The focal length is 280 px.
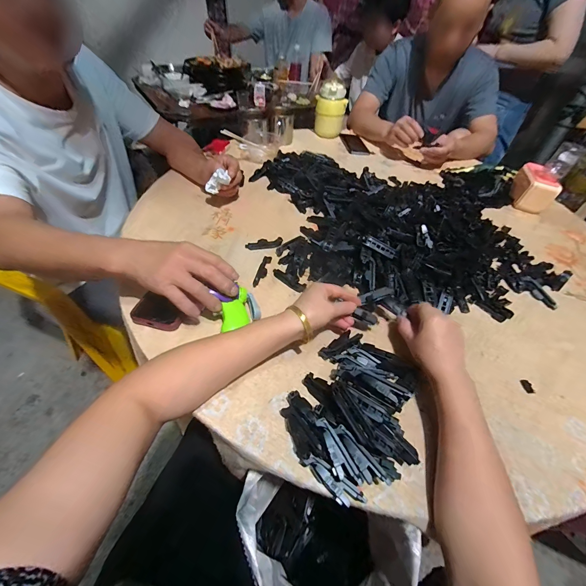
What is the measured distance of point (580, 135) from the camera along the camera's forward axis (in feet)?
4.50

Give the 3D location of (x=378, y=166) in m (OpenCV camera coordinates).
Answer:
(0.253, -0.376, 0.827)

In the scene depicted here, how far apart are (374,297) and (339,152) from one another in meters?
0.62

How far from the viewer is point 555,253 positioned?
0.60 m

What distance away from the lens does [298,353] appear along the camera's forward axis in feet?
1.37

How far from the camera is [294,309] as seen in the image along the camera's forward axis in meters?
0.36

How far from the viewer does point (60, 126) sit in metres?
0.60

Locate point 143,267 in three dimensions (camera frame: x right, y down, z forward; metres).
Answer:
(-0.203, -0.035, 0.379)

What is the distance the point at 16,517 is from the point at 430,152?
1001 millimetres

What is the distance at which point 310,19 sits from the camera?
5.153 ft

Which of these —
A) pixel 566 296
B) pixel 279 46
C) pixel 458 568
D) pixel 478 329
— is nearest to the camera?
pixel 458 568

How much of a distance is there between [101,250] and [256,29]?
2020 mm

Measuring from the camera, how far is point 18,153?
51.1 cm

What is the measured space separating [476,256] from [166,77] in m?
1.69

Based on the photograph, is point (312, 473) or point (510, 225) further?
point (510, 225)

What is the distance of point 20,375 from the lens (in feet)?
3.48

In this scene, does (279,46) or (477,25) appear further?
(279,46)

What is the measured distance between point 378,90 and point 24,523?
1328 millimetres

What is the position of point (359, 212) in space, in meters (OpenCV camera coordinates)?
(0.143, -0.174, 0.600)

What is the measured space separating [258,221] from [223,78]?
124.4 cm

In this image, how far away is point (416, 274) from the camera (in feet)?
1.61

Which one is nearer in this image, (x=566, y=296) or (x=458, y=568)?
(x=458, y=568)

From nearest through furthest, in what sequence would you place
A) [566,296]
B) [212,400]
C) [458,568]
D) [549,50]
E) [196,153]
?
[458,568] → [212,400] → [566,296] → [196,153] → [549,50]
